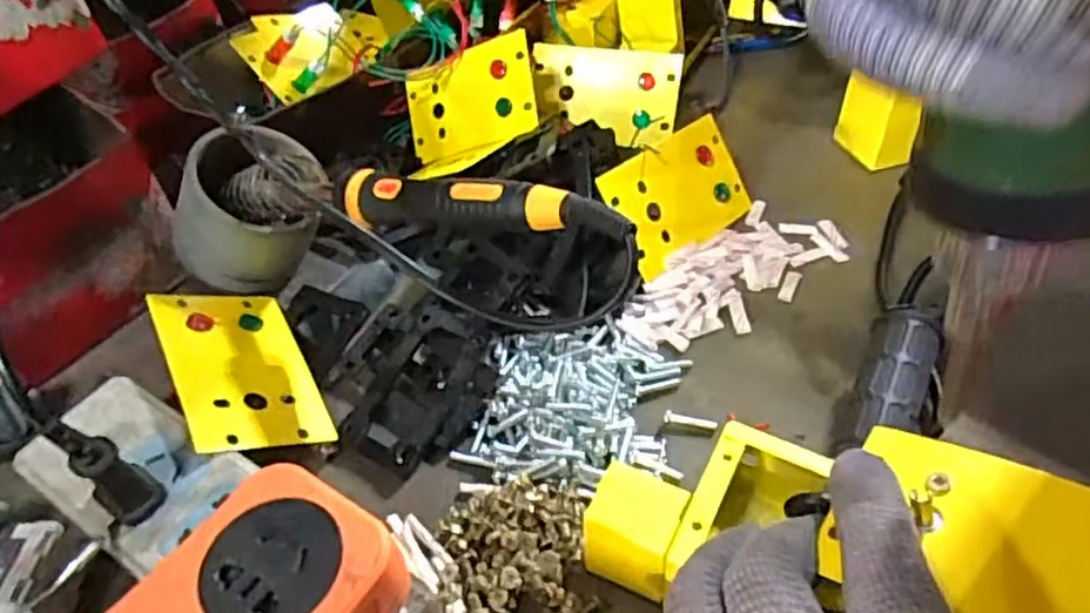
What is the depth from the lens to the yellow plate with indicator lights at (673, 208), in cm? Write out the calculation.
Edge pixels: (603, 201), (721, 132)
Physical span across the view ≈ 7.3 cm
Span in pixels = √((721 - 603)² + (201 - 132)²) = 137 px
Focal length ≈ 750 px
Depth = focal length · physical span / span in pixels = 750 · 7.3 / 137 = 40.0 cm
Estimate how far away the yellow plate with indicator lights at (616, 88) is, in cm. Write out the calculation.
Edge pixels: (534, 87), (679, 99)
Physical span across the view ≈ 9.3 cm
Span in pixels = √((679 - 534)² + (99 - 87)²) = 145 px
Depth = focal length · physical span / span in pixels = 750 · 9.3 / 145 = 48.1 cm
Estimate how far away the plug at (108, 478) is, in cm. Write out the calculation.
Edge pixels: (56, 420), (151, 515)
Physical span across the view ≈ 4.7 cm
Span in pixels = √((151 - 56)² + (515 - 420)²) = 134 px
Depth = focal length · physical span / span in pixels = 750 · 4.7 / 134 = 26.3 cm
